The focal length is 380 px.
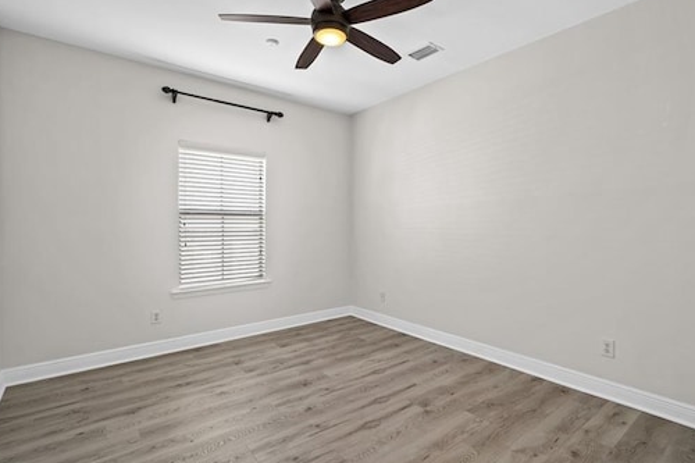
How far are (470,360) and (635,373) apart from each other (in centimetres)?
129

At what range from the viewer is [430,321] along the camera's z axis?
159 inches

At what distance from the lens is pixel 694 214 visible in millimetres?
2153

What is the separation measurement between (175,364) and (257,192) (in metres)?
1.94

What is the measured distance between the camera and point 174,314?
12.9 feet

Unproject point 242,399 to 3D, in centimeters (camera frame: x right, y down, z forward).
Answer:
(-73, 119, 282)

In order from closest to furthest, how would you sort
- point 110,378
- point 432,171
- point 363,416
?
point 363,416 → point 110,378 → point 432,171

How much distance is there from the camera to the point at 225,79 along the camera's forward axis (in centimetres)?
400

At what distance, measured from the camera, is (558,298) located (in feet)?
9.46

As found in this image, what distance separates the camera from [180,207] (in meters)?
3.94

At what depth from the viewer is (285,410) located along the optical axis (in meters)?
2.62

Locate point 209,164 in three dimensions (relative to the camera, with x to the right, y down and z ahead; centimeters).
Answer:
(-145, -72, 411)

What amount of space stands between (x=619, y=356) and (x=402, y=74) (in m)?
3.06

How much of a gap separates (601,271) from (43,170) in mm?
4449

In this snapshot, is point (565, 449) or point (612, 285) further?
point (612, 285)

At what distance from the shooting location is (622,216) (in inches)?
97.9

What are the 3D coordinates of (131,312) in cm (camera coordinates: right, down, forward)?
(-197, 73, 370)

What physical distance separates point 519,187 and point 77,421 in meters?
3.59

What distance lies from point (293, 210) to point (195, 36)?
2.16 meters

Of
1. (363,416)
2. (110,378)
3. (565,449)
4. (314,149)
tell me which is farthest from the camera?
(314,149)

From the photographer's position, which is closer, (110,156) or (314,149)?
(110,156)

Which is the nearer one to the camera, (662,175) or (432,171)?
(662,175)

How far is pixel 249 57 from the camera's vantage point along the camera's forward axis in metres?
3.44
